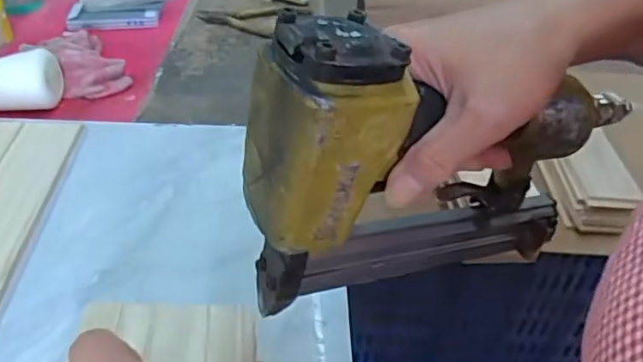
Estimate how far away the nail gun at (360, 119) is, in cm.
29.3
